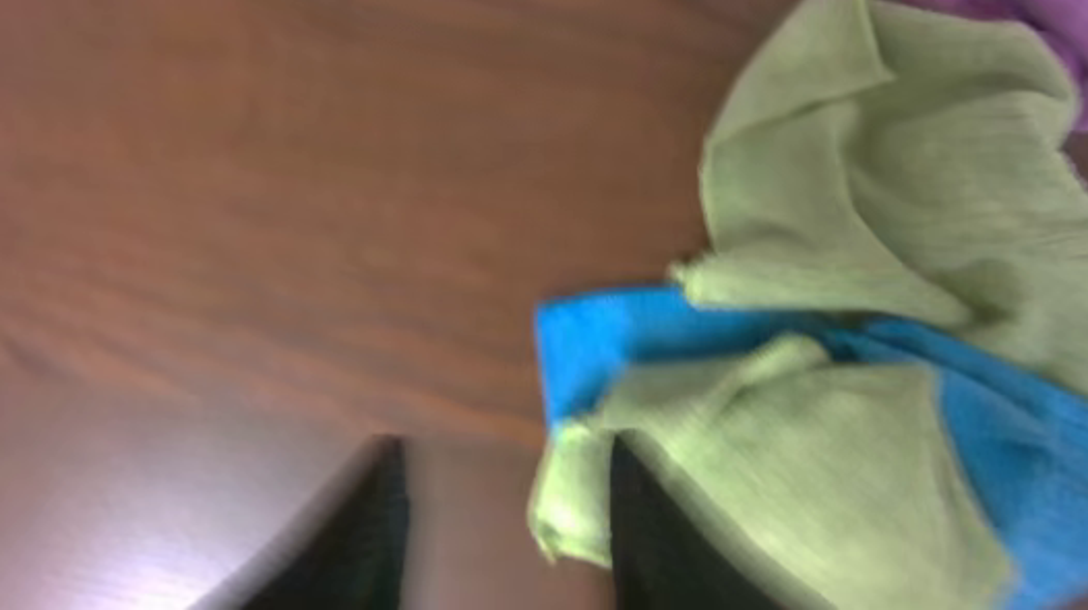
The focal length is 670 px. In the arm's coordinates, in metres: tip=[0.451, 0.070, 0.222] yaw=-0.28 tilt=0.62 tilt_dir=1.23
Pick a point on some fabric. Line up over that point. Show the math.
Fabric: at (902, 472)
Where the gripper would land: (479, 399)
Error right in the image ≈ 0.155 m
Error up in the image ≈ -0.022 m
Image right, in the arm's axes = (cos(yaw), sin(yaw)) = (cos(-0.28), sin(-0.28)) = (0.961, -0.276)
Image up, in the arm's axes = (-sin(yaw), cos(yaw)) = (0.276, 0.961)
Move = error right * image right + error up * image up = 0.155 * (0.961, -0.276) + (-0.022) * (0.276, 0.961) = (0.143, -0.064) m
Goal = tip + move = (0.451, 0.070) + (0.143, -0.064) = (0.594, 0.006) m
Length of the move = sqrt(0.143^2 + (-0.064)^2) = 0.157 m
Lined up to begin with (within 0.02 m)? 0.157 >= 0.02, so no
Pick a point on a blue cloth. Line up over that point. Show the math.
Blue cloth: at (1064, 466)
Where the gripper would land: (479, 399)
Error right in the image ≈ 0.244 m
Error up in the image ≈ -0.024 m
Image right, in the arm's axes = (cos(yaw), sin(yaw)) = (cos(-0.28), sin(-0.28)) = (0.961, -0.276)
Image up, in the arm's axes = (-sin(yaw), cos(yaw)) = (0.276, 0.961)
Move = error right * image right + error up * image up = 0.244 * (0.961, -0.276) + (-0.024) * (0.276, 0.961) = (0.228, -0.090) m
Goal = tip + move = (0.451, 0.070) + (0.228, -0.090) = (0.679, -0.020) m
Length of the move = sqrt(0.228^2 + (-0.090)^2) = 0.245 m
Lined up to begin with (within 0.02 m)? 0.245 >= 0.02, so no
